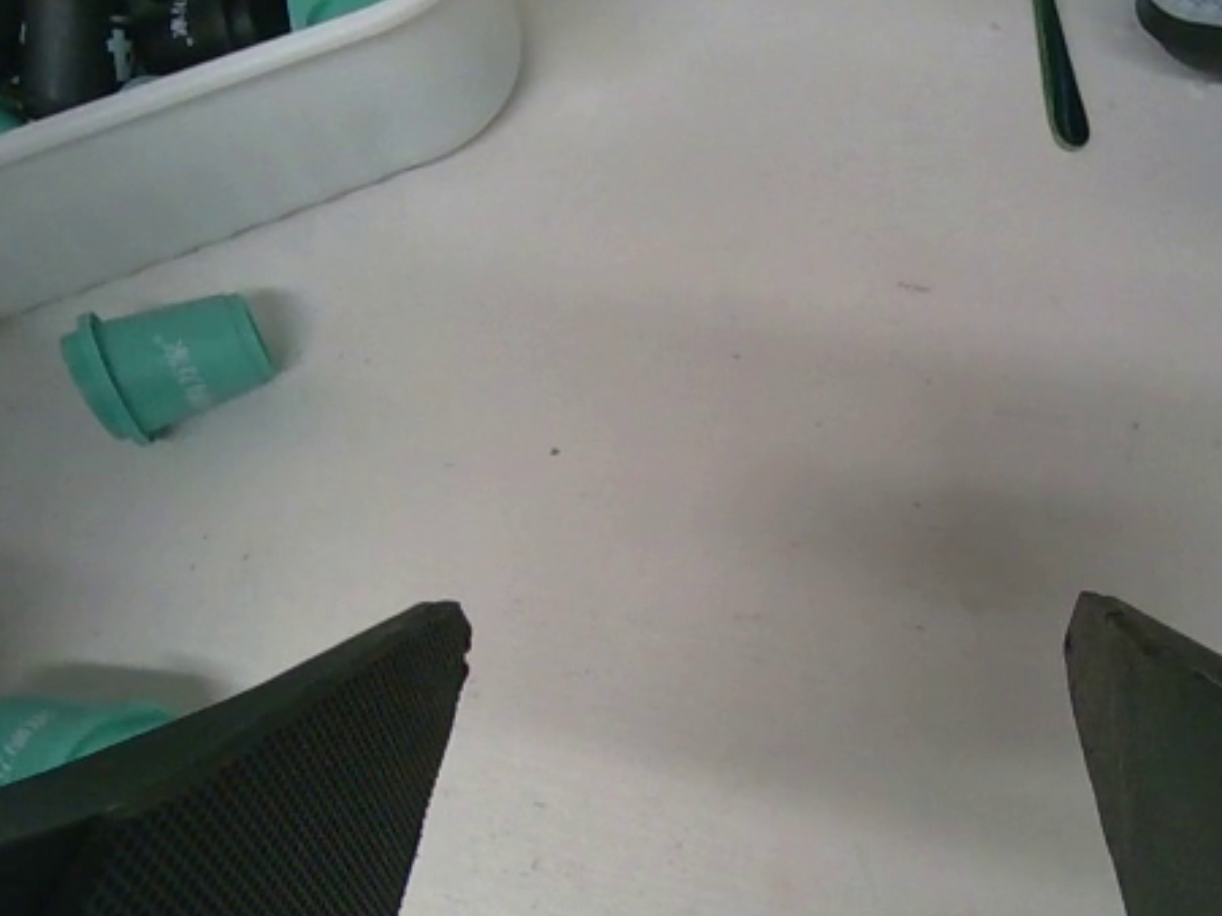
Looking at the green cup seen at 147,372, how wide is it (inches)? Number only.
1.1
